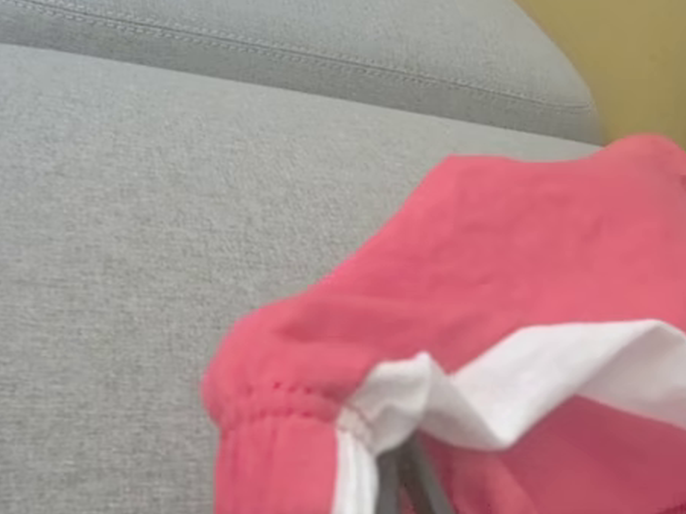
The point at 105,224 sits 24.7 cm from the camera.
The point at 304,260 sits 25.7 cm from the camera.
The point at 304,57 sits 57.6 cm from the camera.
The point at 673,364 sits 13.3 cm from the camera.
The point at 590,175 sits 20.9 cm from the camera.
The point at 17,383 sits 18.4 cm from the camera.
